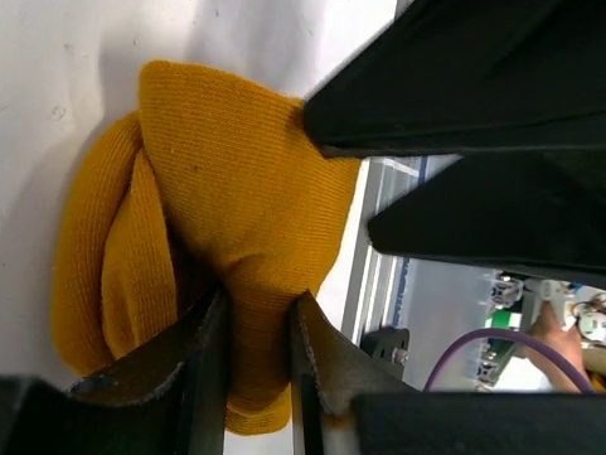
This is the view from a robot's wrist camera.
Operator: In this picture, how far from the camera is point (601, 5)?
Robot: 0.090 m
Operator: From the camera, how far is point (169, 289)?
Robot: 0.113 m
Operator: camera to point (323, 329) distance pls
Robot: 0.102 m
Operator: Which one is more in the foreground, point (358, 15) or point (80, 235)?
Robot: point (80, 235)
Operator: If I drew a straight line from point (169, 289) to point (178, 190), how long would it be?
Robot: 0.023 m
